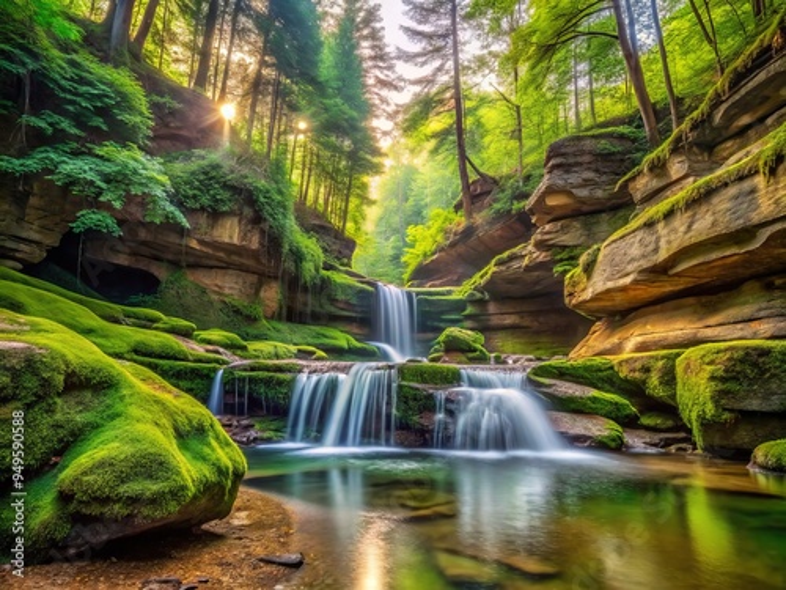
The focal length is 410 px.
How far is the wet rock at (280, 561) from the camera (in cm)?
285.5
